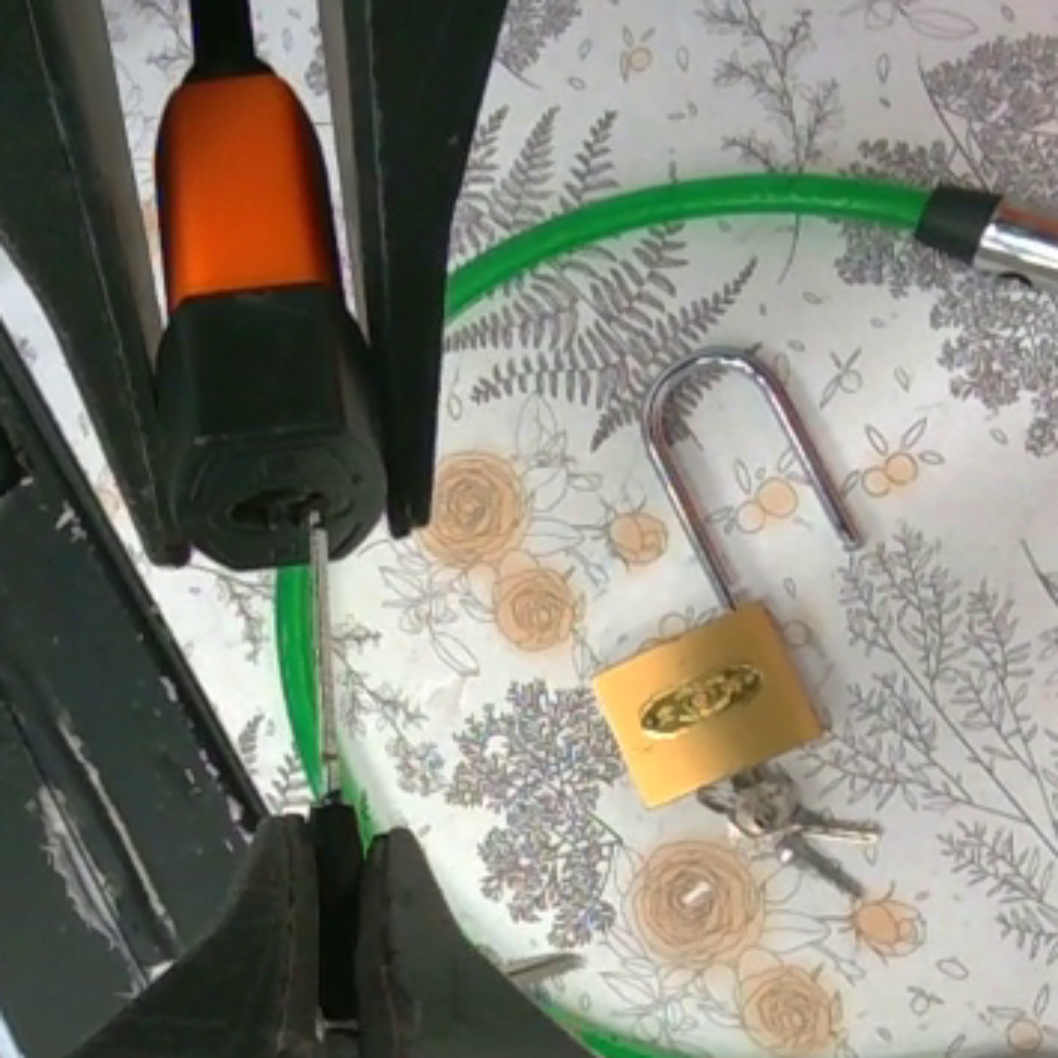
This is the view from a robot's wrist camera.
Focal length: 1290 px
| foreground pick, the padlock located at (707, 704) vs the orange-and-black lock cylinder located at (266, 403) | The orange-and-black lock cylinder. |
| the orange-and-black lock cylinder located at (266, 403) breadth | 1.8 centimeters. |
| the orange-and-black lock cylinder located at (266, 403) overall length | 5.2 centimeters. |
